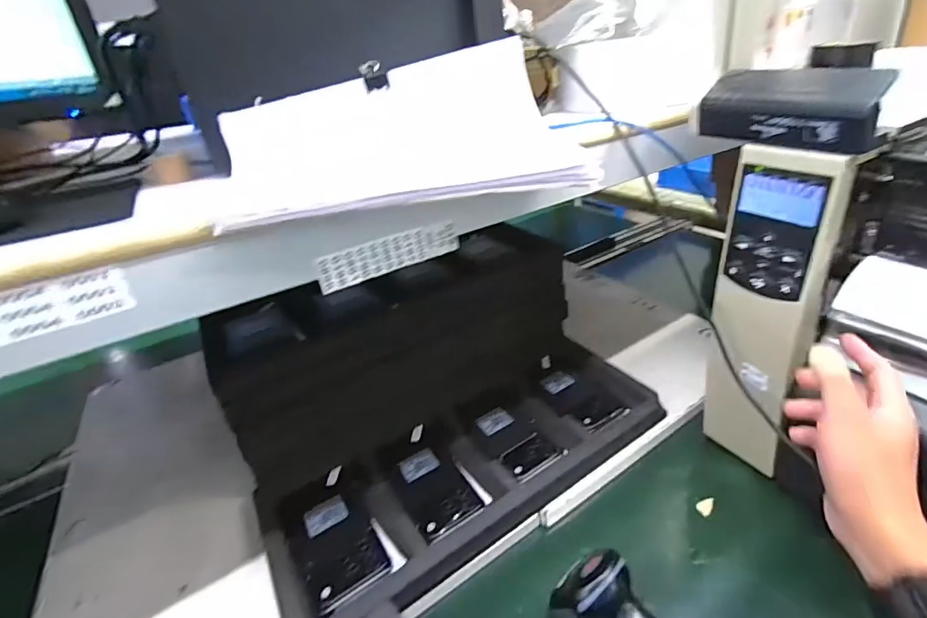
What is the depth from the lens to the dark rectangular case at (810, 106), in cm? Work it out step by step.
Edges: (697, 111), (880, 111)
Real span across the line of sight ≈ 17.2 cm
Apparent span = 880 − 697 = 183 px
Focal length ≈ 470 px
Depth = focal length × real span ÷ apparent span = 470 × 17.2 ÷ 183 = 44.2 cm
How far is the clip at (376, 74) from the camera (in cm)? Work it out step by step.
Edges: (368, 60), (380, 90)
Real span across the line of sight ≈ 3.1 cm
Apparent span = √((380 − 368)² + (90 − 60)²) = 32 px
Depth = focal length × real span ÷ apparent span = 470 × 3.1 ÷ 32 = 45.5 cm
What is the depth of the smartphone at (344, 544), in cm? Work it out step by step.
Edges: (296, 495), (349, 597)
Real span across the line of sight ≈ 12.3 cm
Apparent span = √((349 − 296)² + (597 − 495)²) = 115 px
Depth = focal length × real span ÷ apparent span = 470 × 12.3 ÷ 115 = 50.3 cm
